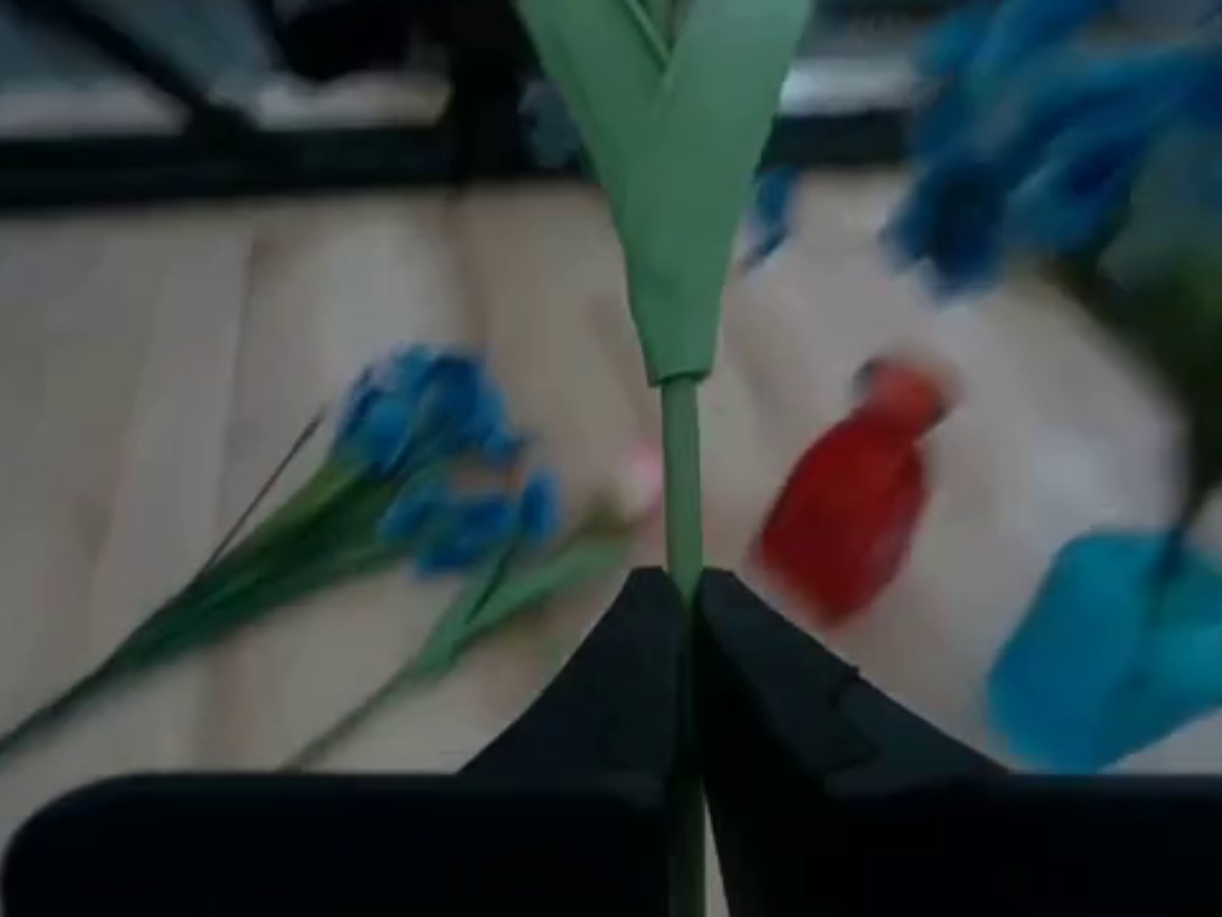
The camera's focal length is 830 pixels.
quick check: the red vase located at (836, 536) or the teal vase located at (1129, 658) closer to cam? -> The red vase located at (836, 536) and the teal vase located at (1129, 658) differ in depth, and the closer of them is the teal vase.
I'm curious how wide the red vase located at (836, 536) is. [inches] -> The real-world width of the red vase located at (836, 536) is close to 2.0 in.
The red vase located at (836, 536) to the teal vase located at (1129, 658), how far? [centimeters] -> The distance separating the red vase located at (836, 536) and the teal vase located at (1129, 658) is roughly 10.7 cm.
